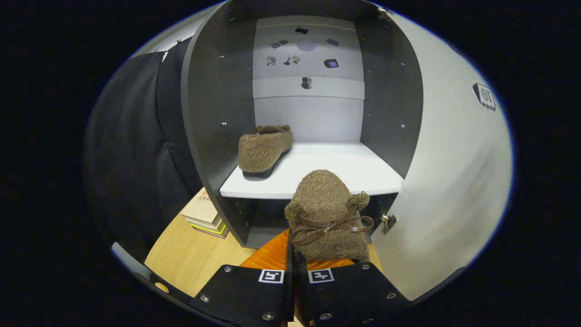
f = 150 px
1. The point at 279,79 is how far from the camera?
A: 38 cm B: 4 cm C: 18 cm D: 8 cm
A: 38 cm
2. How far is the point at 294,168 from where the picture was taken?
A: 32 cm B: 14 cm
A: 32 cm
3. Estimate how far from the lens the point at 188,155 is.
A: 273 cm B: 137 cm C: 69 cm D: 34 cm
C: 69 cm
